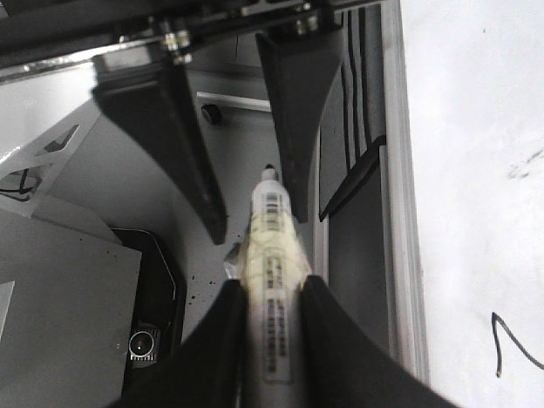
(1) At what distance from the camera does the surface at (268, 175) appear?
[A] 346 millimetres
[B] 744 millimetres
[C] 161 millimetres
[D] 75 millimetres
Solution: [C] 161 millimetres
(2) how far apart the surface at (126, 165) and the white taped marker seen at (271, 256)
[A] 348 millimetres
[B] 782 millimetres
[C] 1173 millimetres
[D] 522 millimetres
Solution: [C] 1173 millimetres
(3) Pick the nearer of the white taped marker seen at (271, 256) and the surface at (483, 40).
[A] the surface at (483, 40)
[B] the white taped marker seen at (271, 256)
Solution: [B] the white taped marker seen at (271, 256)
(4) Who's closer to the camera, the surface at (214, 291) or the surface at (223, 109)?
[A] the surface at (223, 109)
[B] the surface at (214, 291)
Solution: [B] the surface at (214, 291)
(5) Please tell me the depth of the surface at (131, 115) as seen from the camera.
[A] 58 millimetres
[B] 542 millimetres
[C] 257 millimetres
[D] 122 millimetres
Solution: [D] 122 millimetres
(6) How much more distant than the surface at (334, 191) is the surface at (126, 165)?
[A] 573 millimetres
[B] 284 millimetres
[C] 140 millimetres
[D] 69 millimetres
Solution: [A] 573 millimetres
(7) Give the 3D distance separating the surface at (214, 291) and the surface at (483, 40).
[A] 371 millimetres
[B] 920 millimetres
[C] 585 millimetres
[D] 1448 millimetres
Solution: [B] 920 millimetres
